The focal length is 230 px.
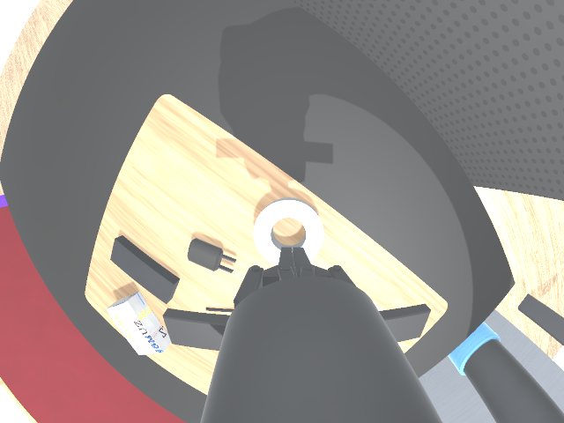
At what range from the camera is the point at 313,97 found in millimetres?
198

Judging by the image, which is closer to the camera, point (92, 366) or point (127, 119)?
point (127, 119)

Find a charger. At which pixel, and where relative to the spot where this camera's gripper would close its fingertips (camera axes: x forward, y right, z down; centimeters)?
(208, 256), offset (6.8, -7.9, 1.6)

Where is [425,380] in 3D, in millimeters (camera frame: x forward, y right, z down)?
(415, 392, 462)

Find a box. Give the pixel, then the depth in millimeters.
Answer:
[139, 324], 227 millimeters

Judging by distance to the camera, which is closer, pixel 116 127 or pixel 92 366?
pixel 116 127

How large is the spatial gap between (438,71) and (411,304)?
0.414m

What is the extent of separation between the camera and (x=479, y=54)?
0.628 feet

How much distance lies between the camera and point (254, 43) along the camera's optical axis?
0.192 meters

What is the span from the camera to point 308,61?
0.192 m

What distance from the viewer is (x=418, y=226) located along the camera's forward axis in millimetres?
211

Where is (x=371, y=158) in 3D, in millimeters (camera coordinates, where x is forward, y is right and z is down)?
(204, 86, -51)

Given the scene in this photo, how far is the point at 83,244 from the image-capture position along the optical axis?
251 millimetres

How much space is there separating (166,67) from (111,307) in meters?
0.313

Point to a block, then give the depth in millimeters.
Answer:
(144,270), 225 millimeters

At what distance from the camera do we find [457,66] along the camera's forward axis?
0.253 metres

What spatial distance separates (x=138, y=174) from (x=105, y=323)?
280 millimetres

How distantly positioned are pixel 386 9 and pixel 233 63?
1.080 feet

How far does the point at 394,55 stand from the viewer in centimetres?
37.2

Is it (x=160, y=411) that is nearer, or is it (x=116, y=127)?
(x=116, y=127)
